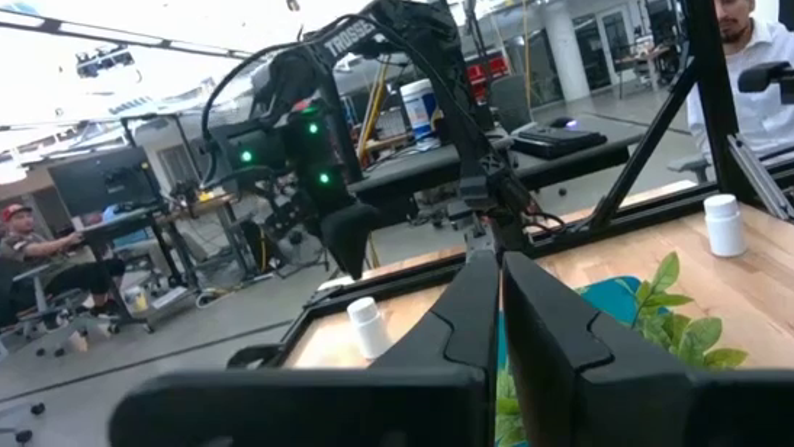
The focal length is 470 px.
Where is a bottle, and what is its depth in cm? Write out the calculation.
Pixel: (722, 208)
Opposite edges: (719, 194), (730, 256)
Size in the image = √((730 − 719)² + (256 − 194)²) = 63 px
True size ≈ 8.1 cm
Depth = focal length × true size / size in the image = 470 × 8.1 / 63 = 60.4 cm
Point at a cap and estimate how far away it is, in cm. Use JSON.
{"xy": [15, 208], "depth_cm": 351.8}
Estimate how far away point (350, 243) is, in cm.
56.2
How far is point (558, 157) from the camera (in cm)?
119.1
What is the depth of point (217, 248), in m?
3.967
